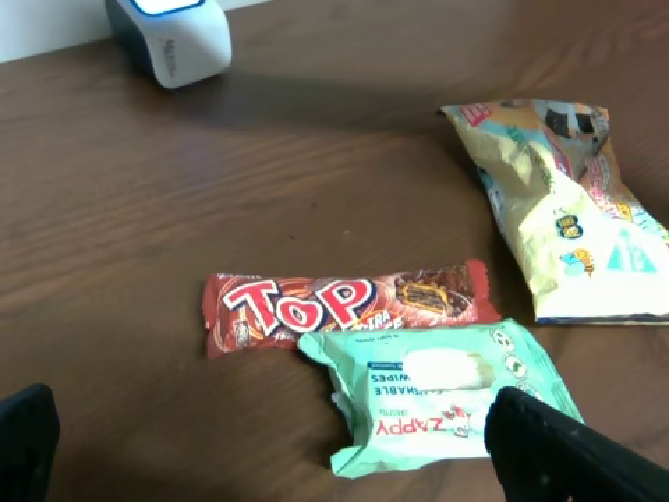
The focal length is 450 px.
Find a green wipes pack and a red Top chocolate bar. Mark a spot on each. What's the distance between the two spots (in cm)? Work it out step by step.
Green wipes pack: at (420, 378), depth ≈ 21.0 cm
Red Top chocolate bar: at (261, 311), depth ≈ 25.7 cm
Offset across the image ≈ 7.9 cm
Depth offset = 25.7 - 21.0 = 4.7 cm
Total distance = √(offset across the image² + depth offset²) = √(7.9² + 4.7²) = 9.2 cm
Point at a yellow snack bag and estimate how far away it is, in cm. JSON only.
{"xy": [611, 272], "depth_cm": 24.3}
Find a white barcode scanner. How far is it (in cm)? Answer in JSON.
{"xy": [172, 32], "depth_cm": 41.2}
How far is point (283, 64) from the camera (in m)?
0.488
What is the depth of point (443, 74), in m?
0.482
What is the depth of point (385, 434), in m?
0.198
